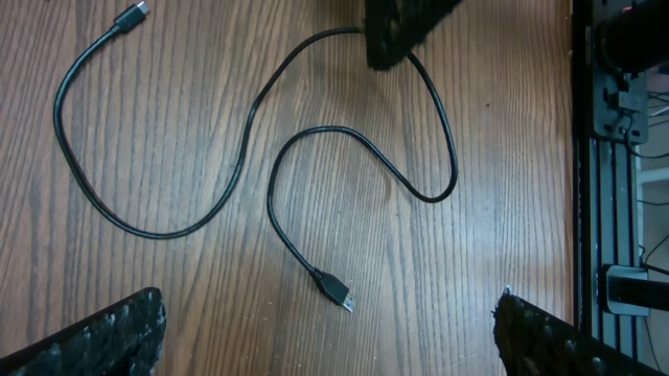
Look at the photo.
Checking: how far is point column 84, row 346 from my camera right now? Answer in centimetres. 6.5 cm
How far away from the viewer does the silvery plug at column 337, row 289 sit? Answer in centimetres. 27.9 cm
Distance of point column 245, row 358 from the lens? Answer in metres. 0.268 m
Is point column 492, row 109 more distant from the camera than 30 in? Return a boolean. false
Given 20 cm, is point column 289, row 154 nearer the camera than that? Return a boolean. false
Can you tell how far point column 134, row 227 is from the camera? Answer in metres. 0.263 m
